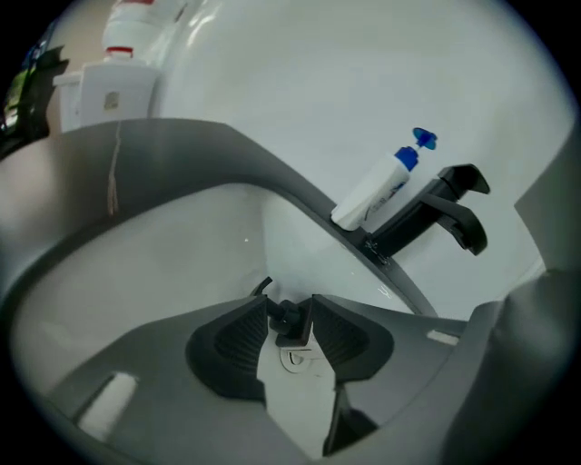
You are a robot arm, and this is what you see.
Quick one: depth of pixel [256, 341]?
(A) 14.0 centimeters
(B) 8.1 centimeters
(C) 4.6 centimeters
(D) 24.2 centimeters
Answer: (B)
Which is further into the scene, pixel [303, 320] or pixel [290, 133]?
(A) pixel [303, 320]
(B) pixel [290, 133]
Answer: (B)
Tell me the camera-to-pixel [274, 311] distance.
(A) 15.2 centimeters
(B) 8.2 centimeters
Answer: (A)
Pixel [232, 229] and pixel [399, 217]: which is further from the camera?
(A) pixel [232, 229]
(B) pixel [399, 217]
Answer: (B)
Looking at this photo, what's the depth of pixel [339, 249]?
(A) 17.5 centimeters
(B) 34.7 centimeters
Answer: (A)
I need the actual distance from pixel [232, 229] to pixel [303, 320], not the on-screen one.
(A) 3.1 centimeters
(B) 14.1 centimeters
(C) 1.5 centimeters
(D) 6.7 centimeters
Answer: (B)
